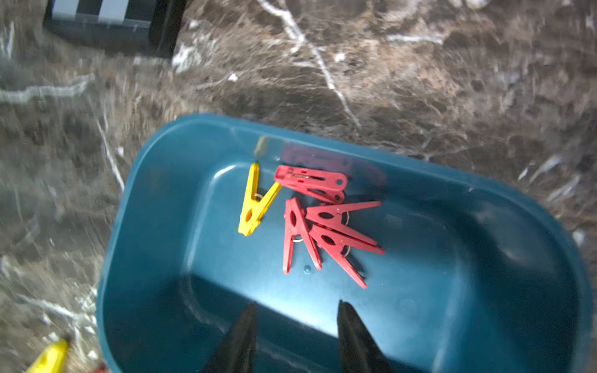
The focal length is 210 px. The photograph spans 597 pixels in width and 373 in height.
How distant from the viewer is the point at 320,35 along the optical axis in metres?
0.188

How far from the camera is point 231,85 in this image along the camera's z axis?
20.2 cm

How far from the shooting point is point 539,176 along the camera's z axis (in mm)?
148

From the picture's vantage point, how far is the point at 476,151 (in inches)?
6.18

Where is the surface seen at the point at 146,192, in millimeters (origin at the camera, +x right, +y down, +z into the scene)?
(-105, 1, 148)

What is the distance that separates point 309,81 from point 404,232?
0.142 meters

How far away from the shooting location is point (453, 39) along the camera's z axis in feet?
0.543

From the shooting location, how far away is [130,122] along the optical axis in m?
0.223

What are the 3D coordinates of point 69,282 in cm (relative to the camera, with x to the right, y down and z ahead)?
(-24.2, 9.1, 22.4)

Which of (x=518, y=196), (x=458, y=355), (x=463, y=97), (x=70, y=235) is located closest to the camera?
(x=518, y=196)

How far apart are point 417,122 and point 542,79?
87 mm

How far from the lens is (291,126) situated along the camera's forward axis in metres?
0.188

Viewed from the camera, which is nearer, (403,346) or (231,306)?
(403,346)

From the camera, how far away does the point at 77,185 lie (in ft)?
0.760

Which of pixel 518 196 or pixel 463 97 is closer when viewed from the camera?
pixel 518 196

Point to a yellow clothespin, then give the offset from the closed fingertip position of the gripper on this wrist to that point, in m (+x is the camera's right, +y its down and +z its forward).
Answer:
(252, 202), offset (-0.036, -0.042, 0.079)

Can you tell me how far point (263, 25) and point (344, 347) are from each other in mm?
241

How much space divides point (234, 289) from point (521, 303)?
18.7cm
